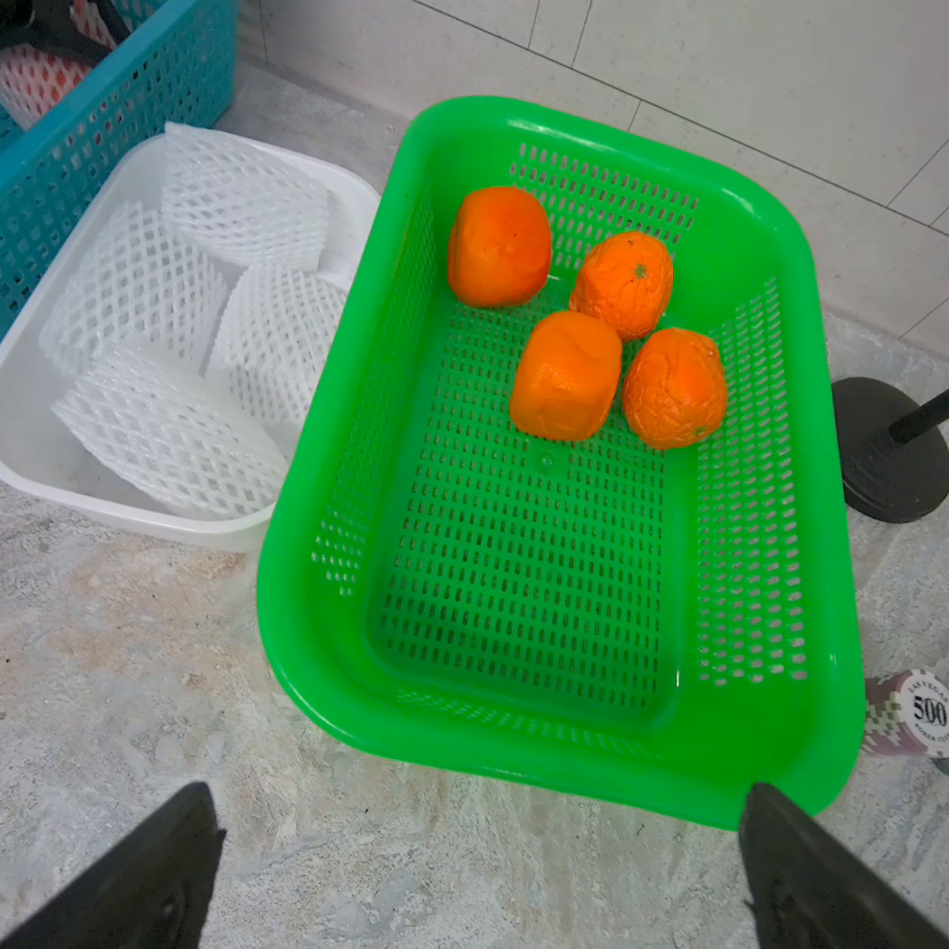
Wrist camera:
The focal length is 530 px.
Looking down the gripper's axis, the fingertips are behind the green basket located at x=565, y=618 by 0.202 m.
Viewed through the wrist-mounted camera, the bare orange located at x=676, y=380 is displaced vertically from the gripper's boresight by 0.003 m up.
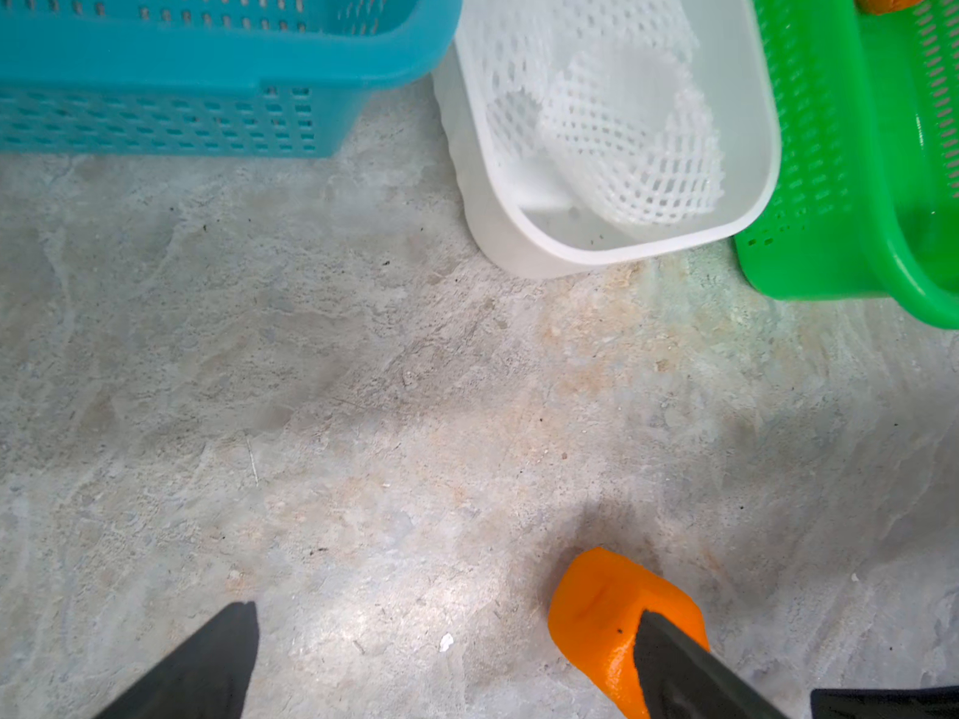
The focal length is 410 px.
Looking down the gripper's axis, the fingertips are behind the blue basket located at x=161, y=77 by 0.064 m.
Viewed through the wrist-mounted camera, the blue basket is displaced vertically from the gripper's boresight by 0.107 m up.
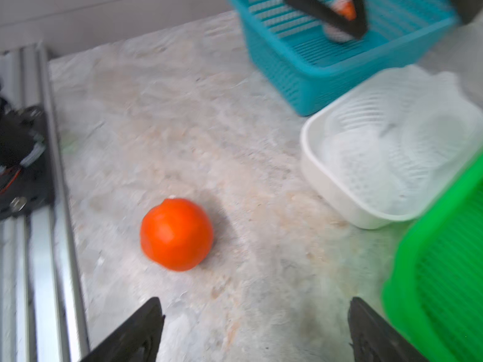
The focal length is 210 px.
Looking down the gripper's axis, the fingertips are behind the green basket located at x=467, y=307 by 0.095 m.
Viewed through the wrist-mounted camera, the green basket is displaced vertically from the gripper's boresight by 0.131 m down.
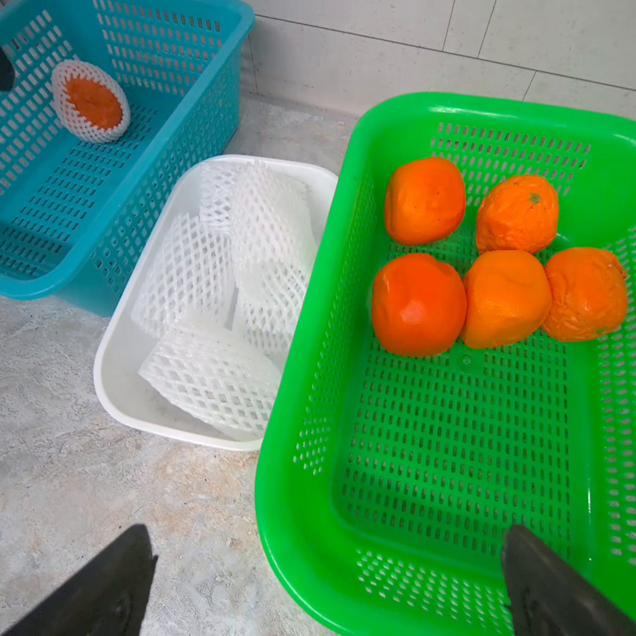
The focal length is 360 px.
Looking down the gripper's axis, the fingertips are behind the green basket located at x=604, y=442 by 0.154 m.
Viewed through the wrist-mounted camera, the bare orange located at x=424, y=204 is displaced vertically from the gripper's boresight by 0.045 m up.
